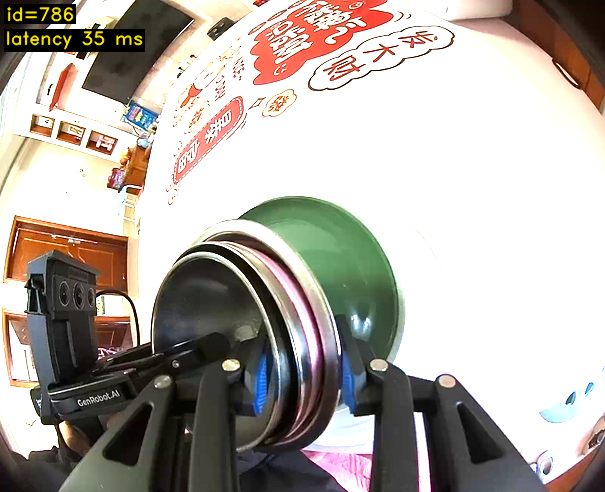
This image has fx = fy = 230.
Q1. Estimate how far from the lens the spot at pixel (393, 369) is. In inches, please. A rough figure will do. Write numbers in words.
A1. three inches

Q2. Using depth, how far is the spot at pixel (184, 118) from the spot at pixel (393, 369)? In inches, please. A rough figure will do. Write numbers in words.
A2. twenty-five inches

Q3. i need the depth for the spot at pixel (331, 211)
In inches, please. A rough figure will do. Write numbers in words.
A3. six inches

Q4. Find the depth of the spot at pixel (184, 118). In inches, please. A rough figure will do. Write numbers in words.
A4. seventeen inches

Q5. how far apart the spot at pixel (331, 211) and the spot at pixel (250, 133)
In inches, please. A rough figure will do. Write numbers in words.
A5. eight inches

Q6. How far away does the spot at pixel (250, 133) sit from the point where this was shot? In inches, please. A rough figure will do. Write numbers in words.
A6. eleven inches

